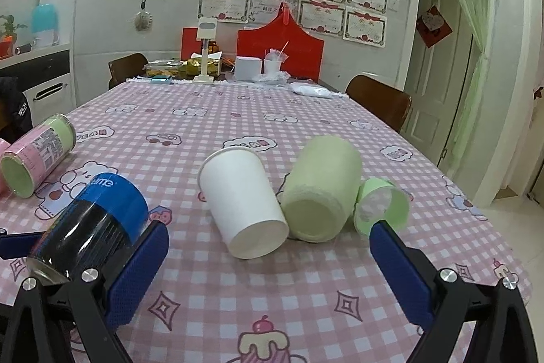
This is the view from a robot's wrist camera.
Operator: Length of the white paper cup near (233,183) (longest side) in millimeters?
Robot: 106 millimeters
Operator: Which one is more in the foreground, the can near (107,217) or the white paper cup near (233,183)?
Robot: the can
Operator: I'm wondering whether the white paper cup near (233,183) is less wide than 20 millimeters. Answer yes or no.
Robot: no
